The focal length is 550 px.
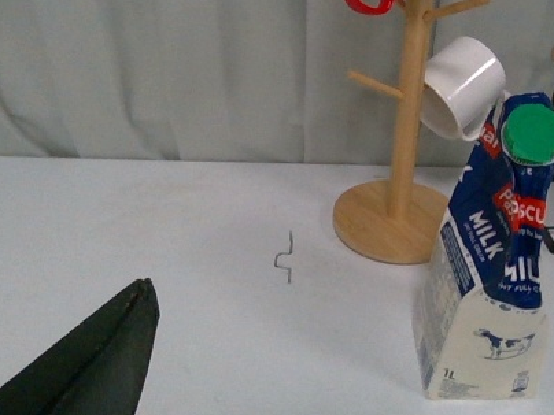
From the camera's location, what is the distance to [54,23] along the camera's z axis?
529 millimetres

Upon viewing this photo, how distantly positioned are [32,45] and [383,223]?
1.290 feet

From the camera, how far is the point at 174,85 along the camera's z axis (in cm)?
56.8

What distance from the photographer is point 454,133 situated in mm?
482

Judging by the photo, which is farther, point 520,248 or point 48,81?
point 48,81

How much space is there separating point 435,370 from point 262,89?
333 mm

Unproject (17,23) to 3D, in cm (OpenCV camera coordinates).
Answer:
(-25.6, -18.2, 54.7)

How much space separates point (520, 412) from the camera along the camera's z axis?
1.203 feet

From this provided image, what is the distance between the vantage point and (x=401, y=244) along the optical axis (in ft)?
1.626

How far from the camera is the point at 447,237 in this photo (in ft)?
1.187

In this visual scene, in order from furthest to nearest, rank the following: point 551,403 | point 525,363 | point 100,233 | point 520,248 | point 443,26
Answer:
point 100,233, point 443,26, point 551,403, point 525,363, point 520,248

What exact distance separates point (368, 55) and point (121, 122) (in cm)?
27.9

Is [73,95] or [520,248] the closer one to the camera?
[520,248]

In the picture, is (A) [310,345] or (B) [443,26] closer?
(A) [310,345]

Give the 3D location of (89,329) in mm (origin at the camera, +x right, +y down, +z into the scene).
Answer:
(-28, 18, 87)

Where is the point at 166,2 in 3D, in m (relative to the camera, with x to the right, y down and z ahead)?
(-0.102, -0.191, 0.504)

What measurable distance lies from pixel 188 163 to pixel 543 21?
1.346 ft

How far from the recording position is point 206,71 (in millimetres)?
554

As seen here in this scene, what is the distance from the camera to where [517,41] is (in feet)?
1.663

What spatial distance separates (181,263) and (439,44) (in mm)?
319

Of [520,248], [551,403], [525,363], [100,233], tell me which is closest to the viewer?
[520,248]

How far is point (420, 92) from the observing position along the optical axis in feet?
1.469

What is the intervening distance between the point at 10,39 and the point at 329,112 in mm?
333
